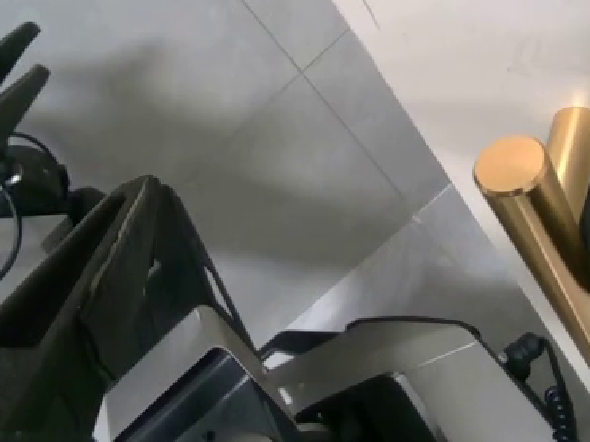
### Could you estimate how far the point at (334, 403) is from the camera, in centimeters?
60.3

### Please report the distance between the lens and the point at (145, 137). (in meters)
0.700

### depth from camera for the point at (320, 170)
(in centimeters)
81.6

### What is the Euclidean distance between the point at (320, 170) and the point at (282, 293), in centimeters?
27.9

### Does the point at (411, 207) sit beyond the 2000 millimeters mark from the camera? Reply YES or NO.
NO

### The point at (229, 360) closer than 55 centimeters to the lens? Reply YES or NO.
YES

